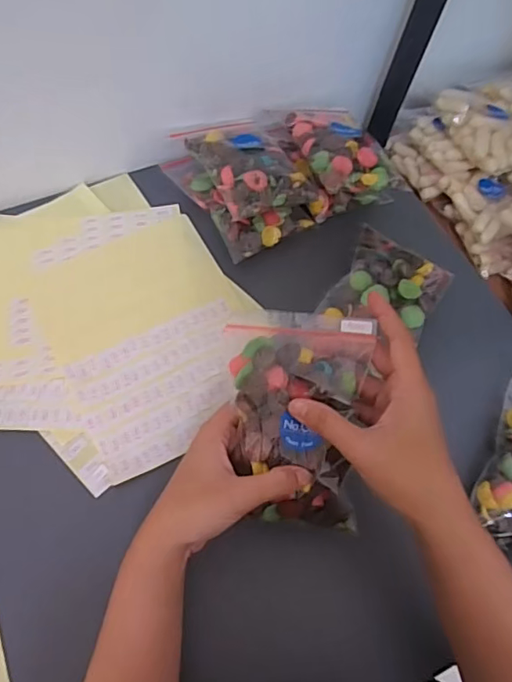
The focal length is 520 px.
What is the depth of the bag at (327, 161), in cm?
49.2
